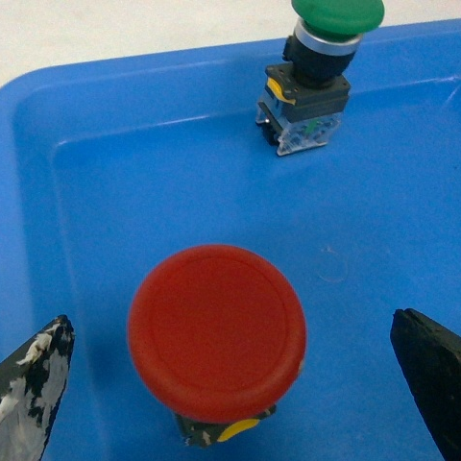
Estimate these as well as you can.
Since the green button at pixel (318, 81) won't move, the red button at pixel (218, 332) must go to the right in the image to meet it.
the depth move for the green button at pixel (318, 81) to reach the red button at pixel (218, 332), relative to the camera, is closer
The vertical direction in the picture that takes the red button at pixel (218, 332) to the green button at pixel (318, 81) is up.
